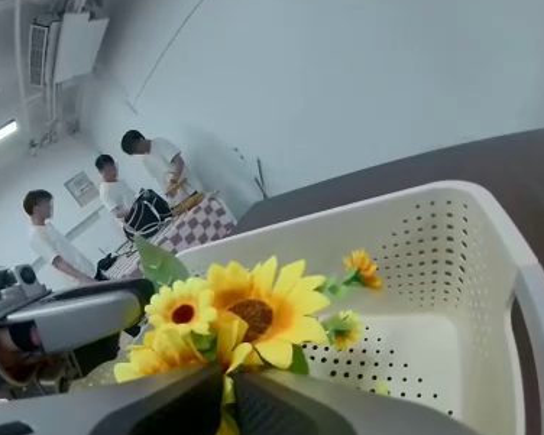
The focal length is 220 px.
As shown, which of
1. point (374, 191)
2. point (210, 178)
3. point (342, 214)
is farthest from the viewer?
point (210, 178)

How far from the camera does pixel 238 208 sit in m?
2.56

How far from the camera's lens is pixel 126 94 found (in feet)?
6.91

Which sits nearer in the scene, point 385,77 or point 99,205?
point 385,77

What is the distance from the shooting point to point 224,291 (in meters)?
0.11

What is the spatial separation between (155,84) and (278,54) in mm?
1331

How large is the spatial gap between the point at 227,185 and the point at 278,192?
1.981 ft

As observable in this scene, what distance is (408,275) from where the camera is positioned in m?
0.18

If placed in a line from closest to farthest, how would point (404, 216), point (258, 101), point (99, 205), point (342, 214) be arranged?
1. point (404, 216)
2. point (342, 214)
3. point (258, 101)
4. point (99, 205)

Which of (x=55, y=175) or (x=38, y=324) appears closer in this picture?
(x=38, y=324)

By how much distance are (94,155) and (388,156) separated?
4.33 m

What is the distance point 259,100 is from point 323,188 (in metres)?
1.39

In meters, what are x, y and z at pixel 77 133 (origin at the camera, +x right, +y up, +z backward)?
(-3.369, 1.687, -2.912)

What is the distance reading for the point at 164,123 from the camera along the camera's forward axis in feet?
7.18

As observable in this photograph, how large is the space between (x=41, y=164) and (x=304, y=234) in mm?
4463

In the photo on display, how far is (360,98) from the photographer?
1.38 metres

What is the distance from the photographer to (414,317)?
0.20 metres

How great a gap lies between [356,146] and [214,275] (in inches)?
67.17

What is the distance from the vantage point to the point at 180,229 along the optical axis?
129.6 cm

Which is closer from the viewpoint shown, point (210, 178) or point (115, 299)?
point (115, 299)

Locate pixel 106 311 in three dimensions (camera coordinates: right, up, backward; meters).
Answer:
(-0.097, -0.054, -0.097)

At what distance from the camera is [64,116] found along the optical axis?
2.46m

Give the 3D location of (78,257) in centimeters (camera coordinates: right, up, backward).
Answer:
(-168.4, -30.6, -142.4)
